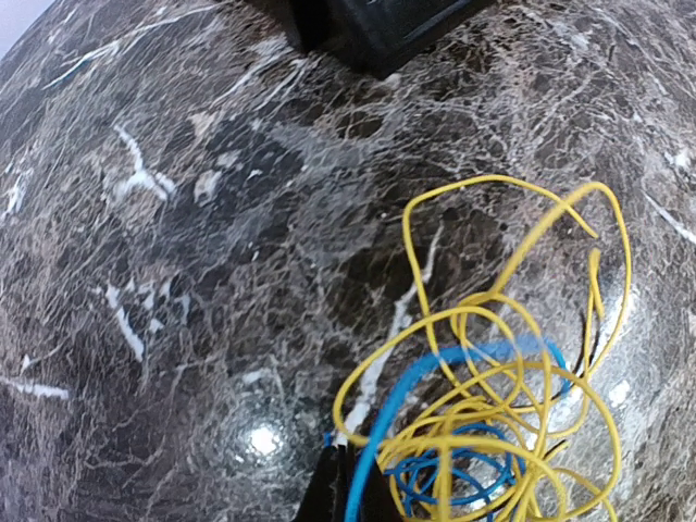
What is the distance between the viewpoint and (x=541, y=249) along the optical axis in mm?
125

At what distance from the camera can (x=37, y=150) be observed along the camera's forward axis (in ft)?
0.607

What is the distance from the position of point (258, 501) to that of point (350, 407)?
0.174 ft

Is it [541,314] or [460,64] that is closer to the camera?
[541,314]

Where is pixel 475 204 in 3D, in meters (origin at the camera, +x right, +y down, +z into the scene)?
(0.051, -0.022, 0.133)

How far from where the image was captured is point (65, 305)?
15.2 cm

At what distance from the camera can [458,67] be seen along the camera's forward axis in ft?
0.487

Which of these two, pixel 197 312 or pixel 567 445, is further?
pixel 197 312

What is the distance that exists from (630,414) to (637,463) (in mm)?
22

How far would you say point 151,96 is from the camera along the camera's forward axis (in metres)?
0.174

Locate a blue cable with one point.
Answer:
(454, 355)

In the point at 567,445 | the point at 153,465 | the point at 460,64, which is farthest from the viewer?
the point at 460,64

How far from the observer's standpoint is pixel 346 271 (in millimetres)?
134

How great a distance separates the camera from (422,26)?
117 mm

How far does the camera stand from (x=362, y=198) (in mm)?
140

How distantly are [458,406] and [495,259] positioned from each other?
0.175 feet

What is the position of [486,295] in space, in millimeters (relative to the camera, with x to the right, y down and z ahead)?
(52, 11, 125)

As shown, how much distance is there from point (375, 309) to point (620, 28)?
0.213 m
